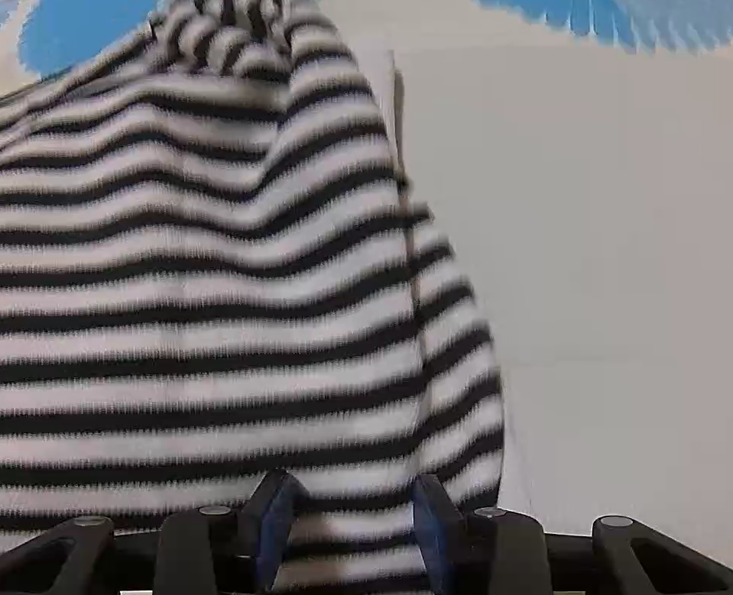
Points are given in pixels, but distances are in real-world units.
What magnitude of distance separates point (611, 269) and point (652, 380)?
0.157 ft

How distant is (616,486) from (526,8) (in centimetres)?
26.0

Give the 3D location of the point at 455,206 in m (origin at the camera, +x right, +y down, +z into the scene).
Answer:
(0.036, -0.037, 0.230)

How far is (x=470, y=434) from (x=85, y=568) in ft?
0.448

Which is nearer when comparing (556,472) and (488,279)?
(556,472)

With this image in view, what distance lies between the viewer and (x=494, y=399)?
0.625 feet

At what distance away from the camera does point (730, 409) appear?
18.4 cm

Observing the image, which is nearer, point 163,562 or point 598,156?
point 163,562

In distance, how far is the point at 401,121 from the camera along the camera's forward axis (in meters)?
0.254

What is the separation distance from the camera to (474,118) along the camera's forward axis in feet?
0.830

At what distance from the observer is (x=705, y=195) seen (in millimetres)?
228

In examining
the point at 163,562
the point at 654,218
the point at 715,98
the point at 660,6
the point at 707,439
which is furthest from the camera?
the point at 660,6

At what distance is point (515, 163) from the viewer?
0.240m

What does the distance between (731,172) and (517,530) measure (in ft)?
0.766

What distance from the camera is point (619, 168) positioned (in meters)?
0.236

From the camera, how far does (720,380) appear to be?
18.9 centimetres

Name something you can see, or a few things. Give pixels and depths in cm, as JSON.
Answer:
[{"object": "sheet", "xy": [703, 258], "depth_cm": 21.3}]

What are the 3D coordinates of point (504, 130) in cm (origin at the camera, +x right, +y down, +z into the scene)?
(6.2, -7.7, 24.9)
